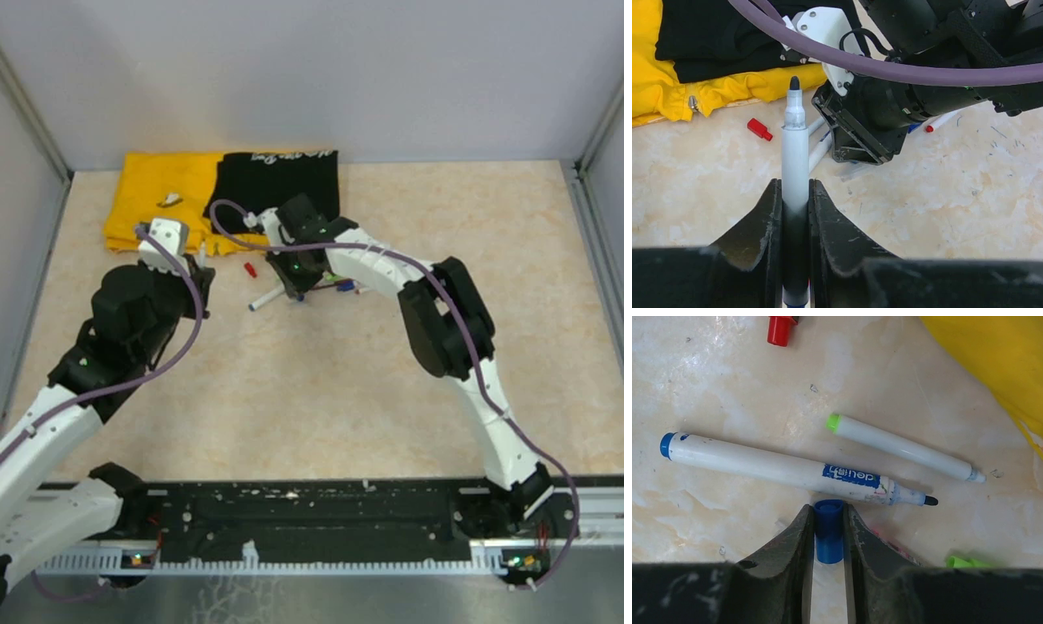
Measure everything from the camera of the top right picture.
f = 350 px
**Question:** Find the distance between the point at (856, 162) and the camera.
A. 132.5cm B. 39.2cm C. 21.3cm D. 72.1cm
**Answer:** B

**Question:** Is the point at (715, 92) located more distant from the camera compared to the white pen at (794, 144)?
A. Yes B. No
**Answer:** A

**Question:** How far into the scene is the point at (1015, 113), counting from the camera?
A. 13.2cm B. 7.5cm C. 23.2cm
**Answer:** C

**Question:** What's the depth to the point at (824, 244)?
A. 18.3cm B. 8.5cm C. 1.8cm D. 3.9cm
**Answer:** B

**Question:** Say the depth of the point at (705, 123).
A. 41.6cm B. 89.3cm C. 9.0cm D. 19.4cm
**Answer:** A

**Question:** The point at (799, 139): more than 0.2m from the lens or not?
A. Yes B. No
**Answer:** B

